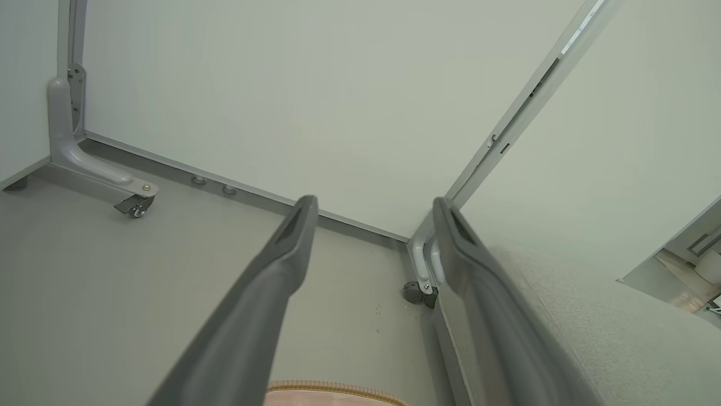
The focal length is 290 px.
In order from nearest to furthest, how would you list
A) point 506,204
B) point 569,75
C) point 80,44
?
1. point 80,44
2. point 569,75
3. point 506,204

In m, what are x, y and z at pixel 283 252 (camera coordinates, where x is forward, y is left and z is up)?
(0.081, 0.021, -0.014)

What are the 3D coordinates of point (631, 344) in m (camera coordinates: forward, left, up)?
(0.491, -0.481, -0.252)

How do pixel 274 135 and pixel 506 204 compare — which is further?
pixel 506 204

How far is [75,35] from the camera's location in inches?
21.43

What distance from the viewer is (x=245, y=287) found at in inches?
2.76

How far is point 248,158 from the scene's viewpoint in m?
0.752

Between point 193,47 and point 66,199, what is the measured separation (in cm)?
43.1

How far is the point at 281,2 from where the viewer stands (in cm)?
56.2

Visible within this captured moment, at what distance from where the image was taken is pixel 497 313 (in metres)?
0.066

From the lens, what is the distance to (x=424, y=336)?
0.778m

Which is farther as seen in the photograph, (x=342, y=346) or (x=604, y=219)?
(x=604, y=219)

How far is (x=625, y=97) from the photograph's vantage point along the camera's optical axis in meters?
0.741

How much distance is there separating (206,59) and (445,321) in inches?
31.59

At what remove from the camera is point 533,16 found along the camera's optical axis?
2.016ft

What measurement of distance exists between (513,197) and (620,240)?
1.870ft

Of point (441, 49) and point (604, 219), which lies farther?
point (604, 219)

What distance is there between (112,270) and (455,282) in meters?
0.695

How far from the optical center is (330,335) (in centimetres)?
66.0

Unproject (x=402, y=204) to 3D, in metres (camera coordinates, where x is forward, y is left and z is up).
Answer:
(0.886, -0.128, -0.004)

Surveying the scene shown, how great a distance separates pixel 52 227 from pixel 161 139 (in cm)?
28.1

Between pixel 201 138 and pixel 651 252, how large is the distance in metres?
1.693

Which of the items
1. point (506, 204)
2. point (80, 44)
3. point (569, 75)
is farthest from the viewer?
point (506, 204)
